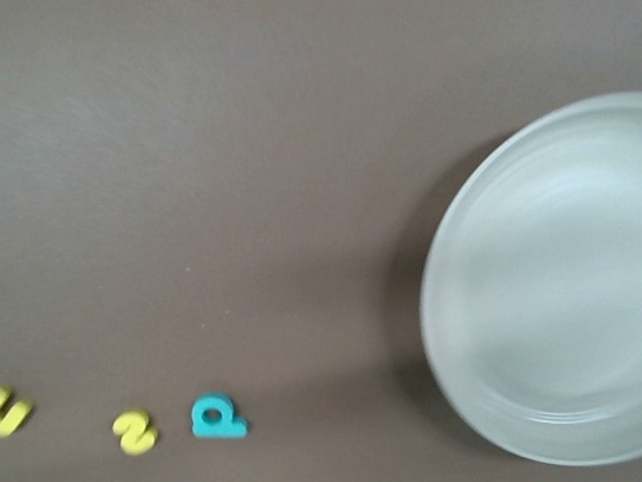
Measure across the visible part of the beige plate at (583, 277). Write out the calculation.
Physical span ≈ 20.0 cm
Opposite edges: (577, 103), (577, 466)
Span in the image = 466 - 103 = 363 px
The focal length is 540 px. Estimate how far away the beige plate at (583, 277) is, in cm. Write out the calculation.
Depth = focal length × physical span / span in the image = 540 × 20.0 / 363 = 29.8 cm
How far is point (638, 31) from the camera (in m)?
0.279
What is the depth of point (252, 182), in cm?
29.1
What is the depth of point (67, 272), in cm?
30.0
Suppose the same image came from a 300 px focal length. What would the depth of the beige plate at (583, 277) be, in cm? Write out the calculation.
Depth = focal length × physical span / span in the image = 300 × 20.0 / 363 = 16.5 cm
